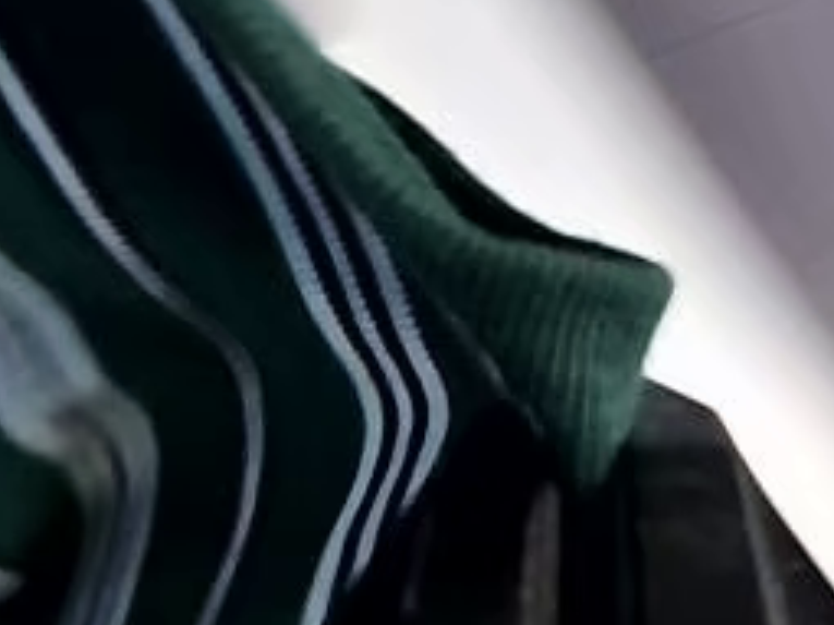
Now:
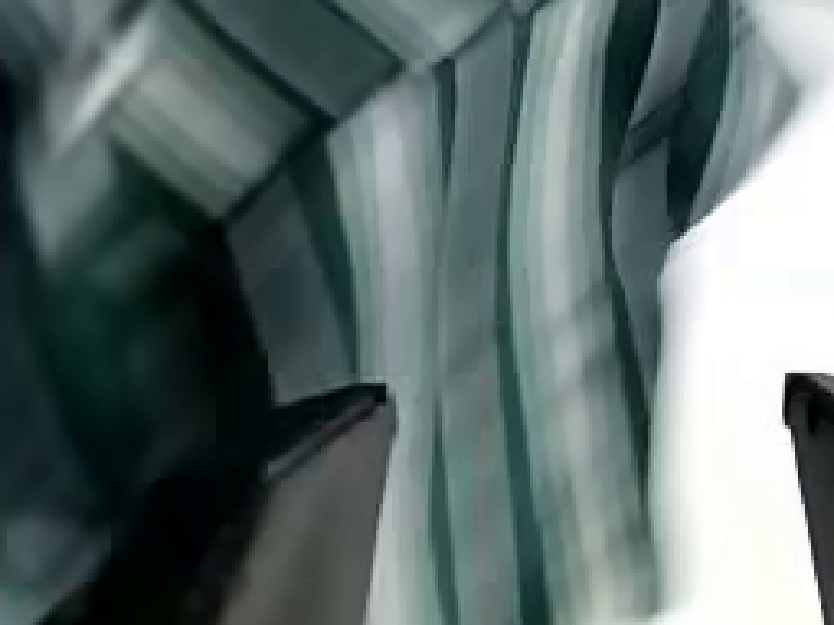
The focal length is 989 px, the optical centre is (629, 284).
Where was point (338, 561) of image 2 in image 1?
on the gripper
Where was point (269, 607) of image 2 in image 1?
on the gripper
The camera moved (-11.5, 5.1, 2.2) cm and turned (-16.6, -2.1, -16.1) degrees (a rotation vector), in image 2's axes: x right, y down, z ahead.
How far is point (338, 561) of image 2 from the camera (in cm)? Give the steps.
Match in image 1: it moves with the camera, so can't triangulate
Depth by eye ≈ 8.5 cm
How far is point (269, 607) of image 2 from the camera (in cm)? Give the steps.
Match in image 1: it moves with the camera, so can't triangulate
Depth by eye ≈ 7.0 cm
